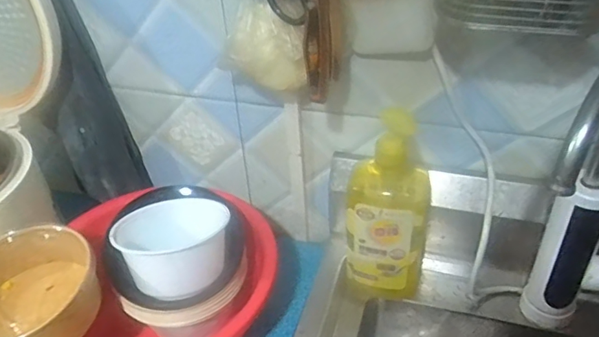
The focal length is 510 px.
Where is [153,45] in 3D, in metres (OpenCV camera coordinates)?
(-0.199, -0.167, 0.697)

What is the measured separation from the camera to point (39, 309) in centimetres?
57.8

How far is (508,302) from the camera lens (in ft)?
2.201

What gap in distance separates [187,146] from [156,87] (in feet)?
0.347

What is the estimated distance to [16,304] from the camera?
588mm

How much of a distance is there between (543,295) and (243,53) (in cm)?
45.8

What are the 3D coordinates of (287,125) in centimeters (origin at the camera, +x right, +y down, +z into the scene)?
(-1.7, -5.9, 70.5)

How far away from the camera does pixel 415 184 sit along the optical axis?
0.642 m

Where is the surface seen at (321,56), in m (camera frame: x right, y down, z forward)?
(0.023, -0.118, 0.541)

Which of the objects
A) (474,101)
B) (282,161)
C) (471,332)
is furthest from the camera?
(282,161)

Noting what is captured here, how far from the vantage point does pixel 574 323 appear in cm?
62.6

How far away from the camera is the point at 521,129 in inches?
24.53

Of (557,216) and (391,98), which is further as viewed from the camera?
(391,98)

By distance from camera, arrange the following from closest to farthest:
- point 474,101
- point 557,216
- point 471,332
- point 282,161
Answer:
point 557,216 → point 474,101 → point 471,332 → point 282,161

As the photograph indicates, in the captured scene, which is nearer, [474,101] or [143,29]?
[474,101]

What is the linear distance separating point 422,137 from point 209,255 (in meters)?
0.309

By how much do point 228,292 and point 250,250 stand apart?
71 mm

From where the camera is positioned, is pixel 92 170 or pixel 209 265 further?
pixel 92 170

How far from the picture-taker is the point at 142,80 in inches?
29.23

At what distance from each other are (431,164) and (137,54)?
17.08 inches

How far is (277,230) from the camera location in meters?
0.860

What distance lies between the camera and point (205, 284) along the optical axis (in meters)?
0.610

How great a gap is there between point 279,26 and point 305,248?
1.297 ft
